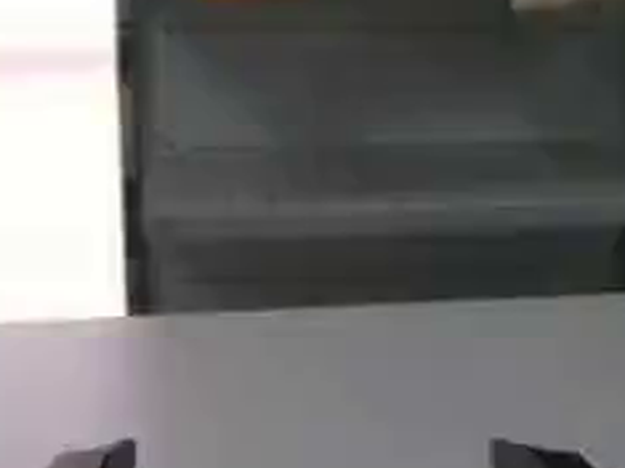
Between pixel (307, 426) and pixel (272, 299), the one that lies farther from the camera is pixel (272, 299).
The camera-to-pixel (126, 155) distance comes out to 5ft.
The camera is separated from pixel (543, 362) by 2ft.
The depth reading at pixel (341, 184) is 4ft.
